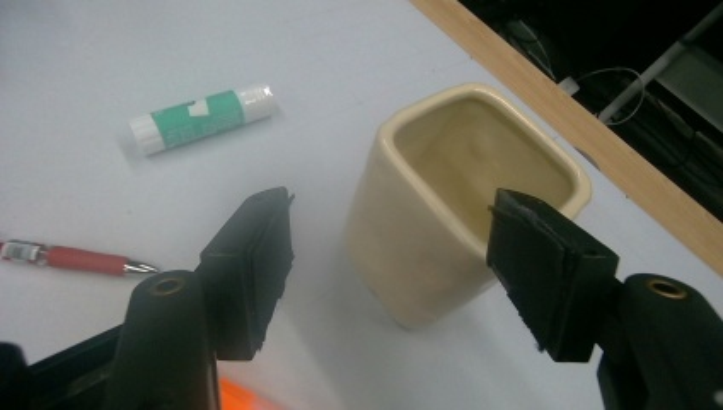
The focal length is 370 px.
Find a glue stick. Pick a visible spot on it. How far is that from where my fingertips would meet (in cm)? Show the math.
Where the fingertips would meet: at (390, 226), depth ≈ 11.2 cm
Glue stick: at (190, 122), depth ≈ 24.6 cm
Ahead = object depth - fingertip depth = 24.6 - 11.2 = 13.4 cm
Right of the fingertips ≈ -12.3 cm
Down from the fingertips ≈ -6.1 cm
Straight-line distance = sqrt(ahead^2 + right^2 + down^2) = sqrt(13.4^2 + (-12.3)^2 + (-6.1)^2) = 19.2 cm
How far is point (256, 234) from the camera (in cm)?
7.7
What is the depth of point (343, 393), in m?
0.199
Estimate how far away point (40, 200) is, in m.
0.220
